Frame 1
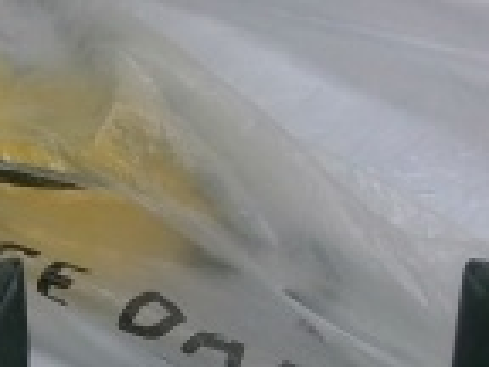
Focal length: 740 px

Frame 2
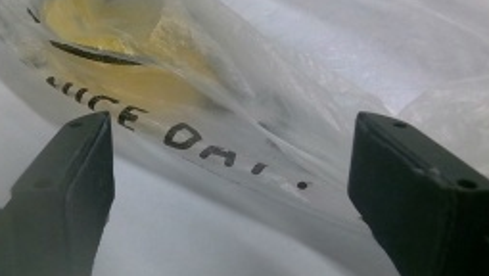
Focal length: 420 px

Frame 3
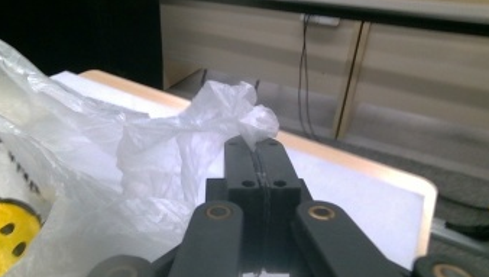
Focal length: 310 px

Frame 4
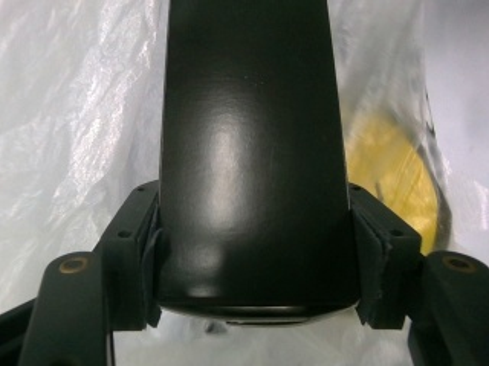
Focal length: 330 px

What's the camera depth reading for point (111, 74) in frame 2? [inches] Around 7.3 inches.
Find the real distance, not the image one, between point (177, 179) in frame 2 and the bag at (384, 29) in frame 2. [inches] Around 5.3 inches.
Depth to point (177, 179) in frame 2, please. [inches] Around 6.5 inches.
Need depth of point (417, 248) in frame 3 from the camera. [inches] Around 13.8 inches.
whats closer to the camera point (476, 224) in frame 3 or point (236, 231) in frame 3 Point (236, 231) in frame 3.
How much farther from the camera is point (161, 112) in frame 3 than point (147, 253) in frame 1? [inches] 15.9 inches.
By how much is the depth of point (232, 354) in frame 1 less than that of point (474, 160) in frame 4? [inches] 2.3 inches.
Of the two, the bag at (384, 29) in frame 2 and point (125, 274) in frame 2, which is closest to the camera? Point (125, 274) in frame 2.
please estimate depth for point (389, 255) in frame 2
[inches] Around 3.5 inches.
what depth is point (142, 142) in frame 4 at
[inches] Around 7.0 inches.
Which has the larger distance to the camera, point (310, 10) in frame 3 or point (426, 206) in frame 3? Point (310, 10) in frame 3.
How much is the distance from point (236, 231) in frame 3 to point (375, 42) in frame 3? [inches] Around 59.5 inches.
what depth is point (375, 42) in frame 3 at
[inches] Around 55.1 inches.
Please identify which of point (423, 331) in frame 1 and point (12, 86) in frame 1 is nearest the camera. Point (423, 331) in frame 1.
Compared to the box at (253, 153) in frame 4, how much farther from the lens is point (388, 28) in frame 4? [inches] Around 5.7 inches.
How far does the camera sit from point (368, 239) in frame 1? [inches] Around 7.1 inches.
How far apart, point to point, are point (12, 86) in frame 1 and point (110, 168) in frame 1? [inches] Around 2.0 inches.
